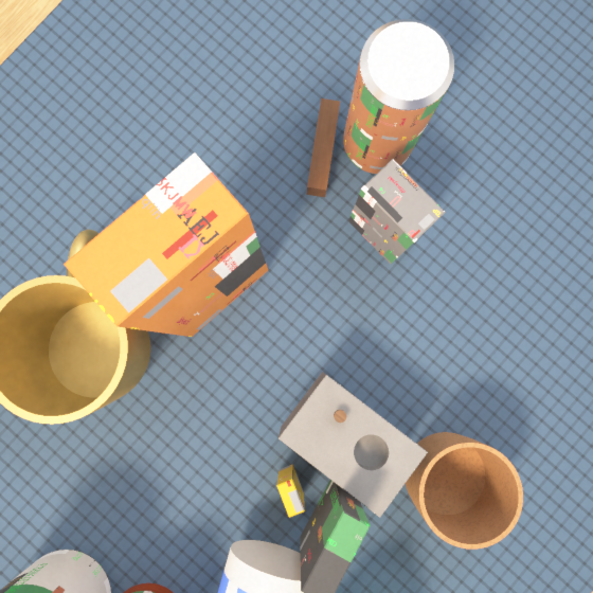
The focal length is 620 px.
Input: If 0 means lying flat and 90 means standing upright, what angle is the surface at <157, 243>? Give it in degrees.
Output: around 0°
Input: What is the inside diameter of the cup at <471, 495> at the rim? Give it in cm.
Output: around 6 centimetres
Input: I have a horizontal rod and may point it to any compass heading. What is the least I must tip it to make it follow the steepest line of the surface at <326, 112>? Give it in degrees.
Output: around 0°
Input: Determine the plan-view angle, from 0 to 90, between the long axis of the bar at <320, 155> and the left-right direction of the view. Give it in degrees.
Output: around 81°
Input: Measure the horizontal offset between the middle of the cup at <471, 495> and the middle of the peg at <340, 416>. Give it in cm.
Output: around 10 centimetres
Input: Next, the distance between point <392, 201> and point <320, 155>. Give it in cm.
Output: around 10 centimetres
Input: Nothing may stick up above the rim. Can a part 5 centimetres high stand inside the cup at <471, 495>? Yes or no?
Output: yes
